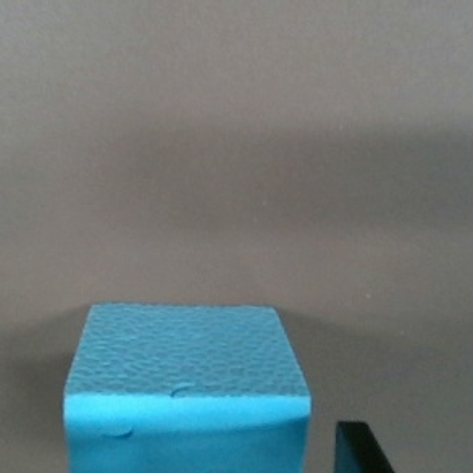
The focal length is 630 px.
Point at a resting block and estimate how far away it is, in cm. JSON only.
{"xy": [184, 397], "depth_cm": 14.8}
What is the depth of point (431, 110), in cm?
19.1
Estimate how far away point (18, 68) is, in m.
0.185
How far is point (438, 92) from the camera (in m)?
0.190
